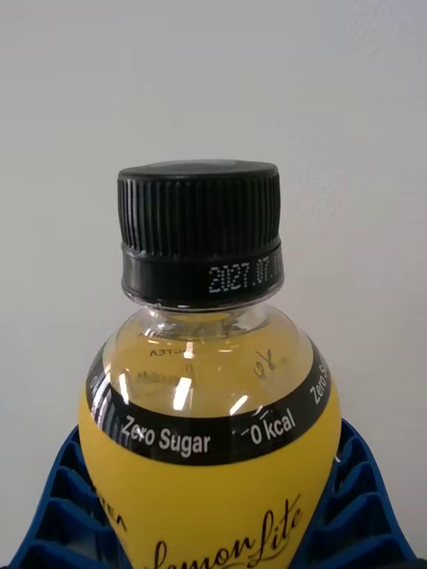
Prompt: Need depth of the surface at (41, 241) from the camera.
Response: I'd say 29.5 centimetres.

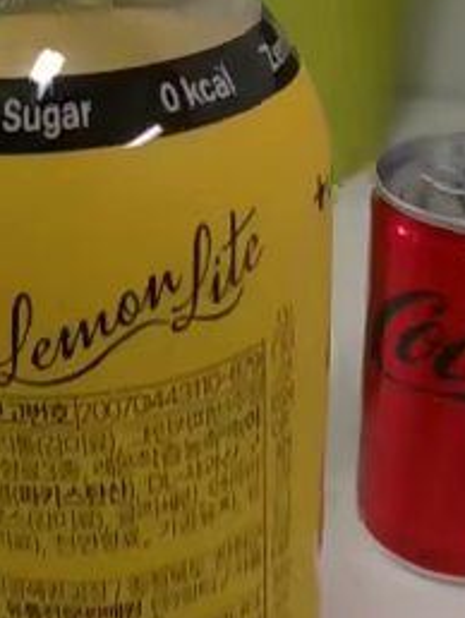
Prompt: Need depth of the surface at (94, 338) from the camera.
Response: I'd say 9.5 centimetres.

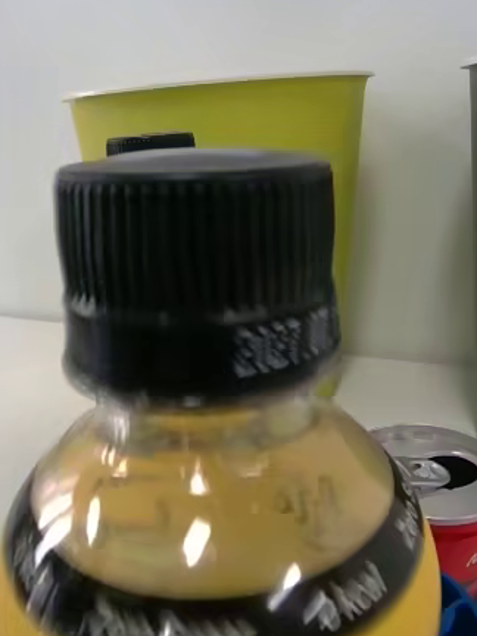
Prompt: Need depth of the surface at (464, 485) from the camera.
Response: I'd say 17.5 centimetres.

